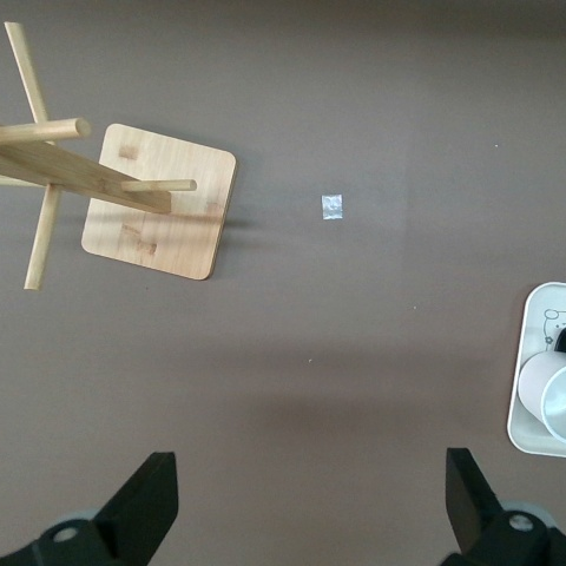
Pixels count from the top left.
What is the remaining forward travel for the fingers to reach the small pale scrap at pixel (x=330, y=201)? 41.2 cm forward.
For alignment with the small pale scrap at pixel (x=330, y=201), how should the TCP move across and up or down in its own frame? 0.6 cm left, 13.4 cm up.
